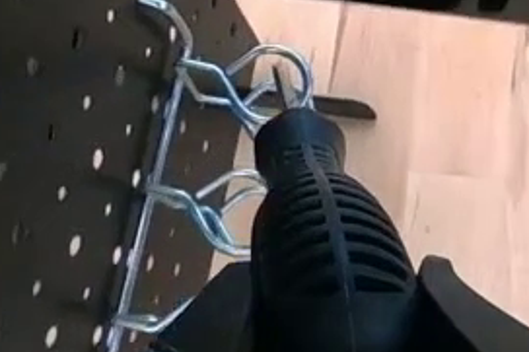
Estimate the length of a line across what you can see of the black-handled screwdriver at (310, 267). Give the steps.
Actual size: about 2.5 cm
Edge pixels: (251, 267), (411, 267)
Size in pixels = 411 - 251 = 160 px
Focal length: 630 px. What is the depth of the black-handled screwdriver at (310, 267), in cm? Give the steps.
Depth = focal length * actual size / size in pixels = 630 * 2.5 / 160 = 9.8 cm
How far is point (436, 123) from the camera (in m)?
0.30
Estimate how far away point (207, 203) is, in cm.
26.1
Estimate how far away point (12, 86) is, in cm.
14.3
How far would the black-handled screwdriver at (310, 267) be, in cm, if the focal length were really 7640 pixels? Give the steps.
Depth = focal length * actual size / size in pixels = 7640 * 2.5 / 160 = 119.4 cm
